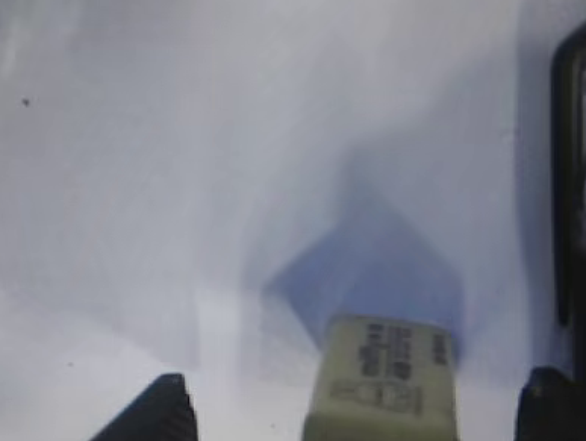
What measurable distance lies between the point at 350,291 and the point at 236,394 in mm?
32

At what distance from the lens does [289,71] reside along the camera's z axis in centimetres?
12.1

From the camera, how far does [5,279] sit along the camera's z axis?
14.4 centimetres

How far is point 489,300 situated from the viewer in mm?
127

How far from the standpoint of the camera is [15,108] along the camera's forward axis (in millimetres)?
132

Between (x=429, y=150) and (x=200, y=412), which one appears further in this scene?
(x=200, y=412)

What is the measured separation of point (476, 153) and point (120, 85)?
0.196ft

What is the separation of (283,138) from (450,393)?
49 millimetres

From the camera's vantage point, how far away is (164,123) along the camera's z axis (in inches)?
5.02

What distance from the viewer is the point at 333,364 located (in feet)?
0.38

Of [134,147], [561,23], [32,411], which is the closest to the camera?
[561,23]

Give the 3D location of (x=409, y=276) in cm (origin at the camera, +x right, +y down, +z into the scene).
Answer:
(2.0, 1.0, 12.8)

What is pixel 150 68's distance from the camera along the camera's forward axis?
0.410 ft

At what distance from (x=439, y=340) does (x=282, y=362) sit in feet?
0.10

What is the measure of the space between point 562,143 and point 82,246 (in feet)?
0.28

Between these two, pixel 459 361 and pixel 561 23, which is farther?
pixel 459 361

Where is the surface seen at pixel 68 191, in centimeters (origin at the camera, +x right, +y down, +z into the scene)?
(-3.9, -0.5, 13.5)

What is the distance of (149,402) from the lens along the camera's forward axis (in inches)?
4.16

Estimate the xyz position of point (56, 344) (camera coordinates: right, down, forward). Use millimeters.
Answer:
(-45, 24, 147)

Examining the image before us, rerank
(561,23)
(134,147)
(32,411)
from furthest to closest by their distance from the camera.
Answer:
(32,411) > (134,147) > (561,23)

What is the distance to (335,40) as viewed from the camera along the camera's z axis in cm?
11.8

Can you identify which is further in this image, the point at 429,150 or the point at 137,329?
the point at 137,329

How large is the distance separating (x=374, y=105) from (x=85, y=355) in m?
0.07
